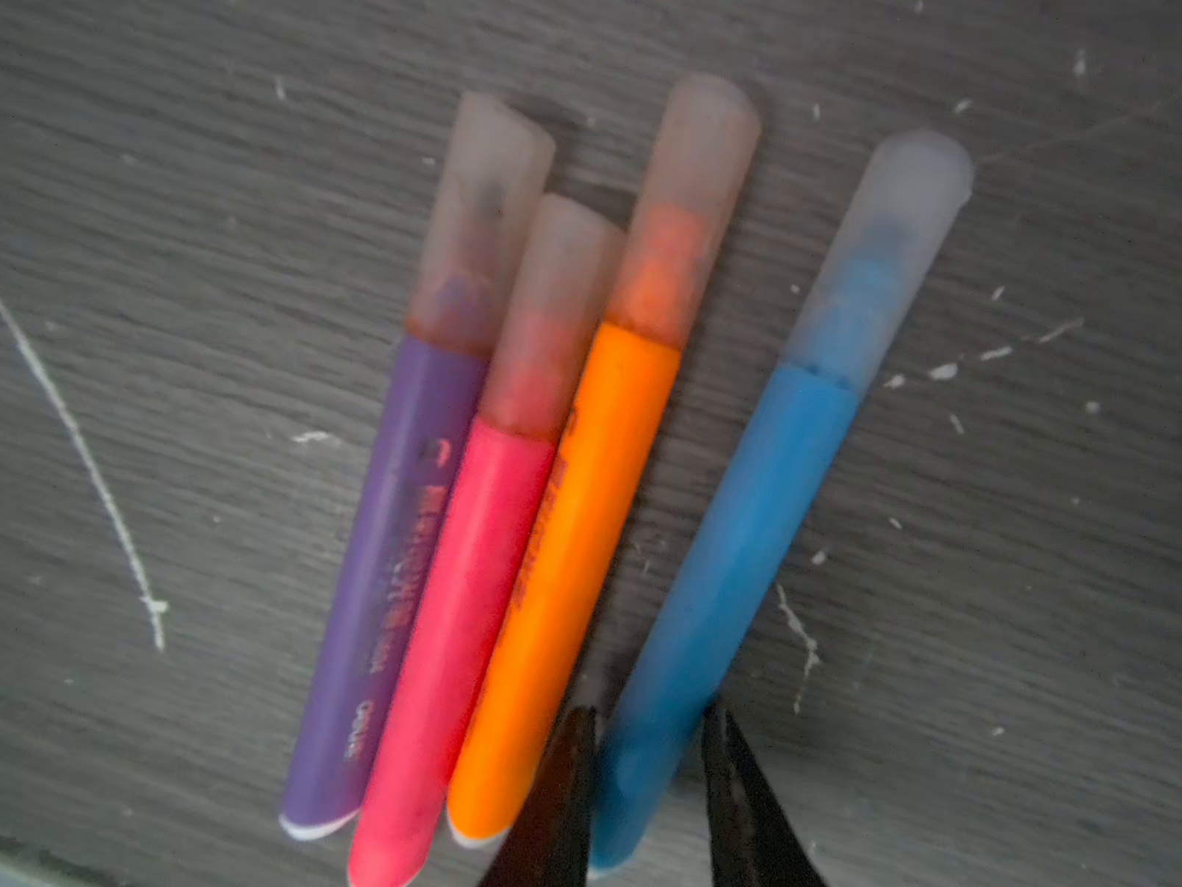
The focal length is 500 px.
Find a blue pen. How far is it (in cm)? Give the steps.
Pixel: (913, 192)
Edge pixels: (722, 480), (801, 520)
Size in pixels = √((801 − 722)² + (520 − 480)²) = 89 px
Actual size ≈ 1.5 cm
Distance = focal length × actual size / size in pixels = 500 × 1.5 / 89 = 8.4 cm
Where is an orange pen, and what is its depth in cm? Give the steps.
Pixel: (706, 140)
Edge pixels: (558, 450), (639, 477)
Size in pixels = √((639 − 558)² + (477 − 450)²) = 85 px
Actual size ≈ 1.4 cm
Distance = focal length × actual size / size in pixels = 500 × 1.4 / 85 = 8.2 cm
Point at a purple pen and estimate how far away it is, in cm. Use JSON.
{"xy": [499, 145], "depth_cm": 7.7}
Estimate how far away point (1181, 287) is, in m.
0.08
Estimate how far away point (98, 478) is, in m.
0.10
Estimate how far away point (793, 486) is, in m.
0.08
